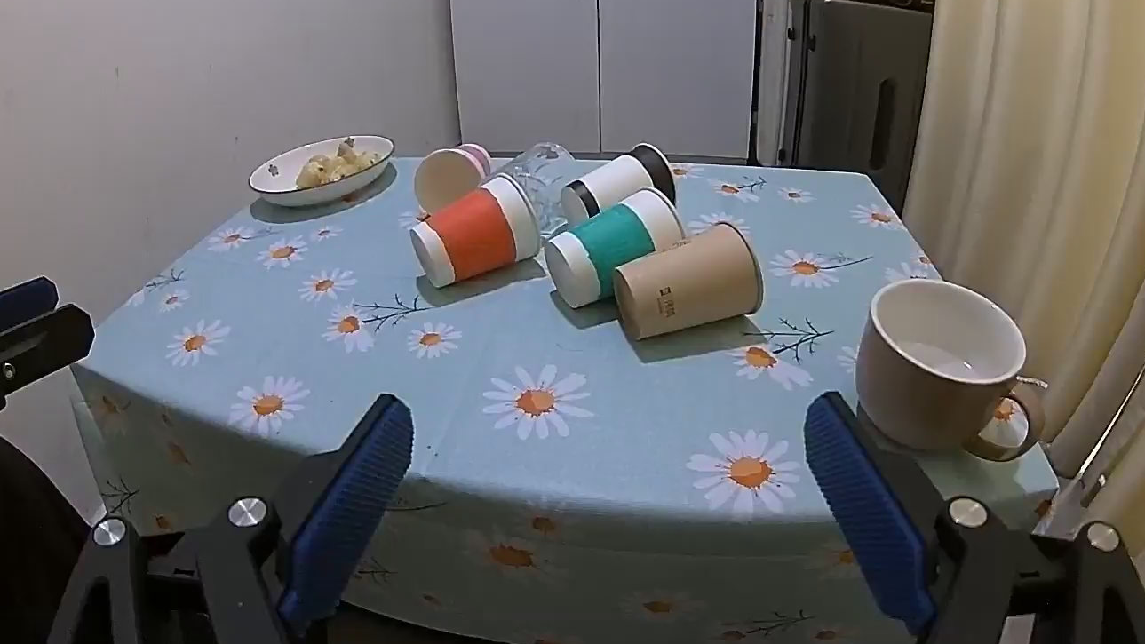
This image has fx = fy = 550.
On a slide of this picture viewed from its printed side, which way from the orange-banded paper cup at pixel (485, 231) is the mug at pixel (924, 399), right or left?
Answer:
Right
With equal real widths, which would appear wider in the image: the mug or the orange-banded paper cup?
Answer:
The mug
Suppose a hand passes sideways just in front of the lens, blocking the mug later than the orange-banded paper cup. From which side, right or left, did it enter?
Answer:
Left
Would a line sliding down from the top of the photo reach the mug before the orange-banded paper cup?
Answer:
No
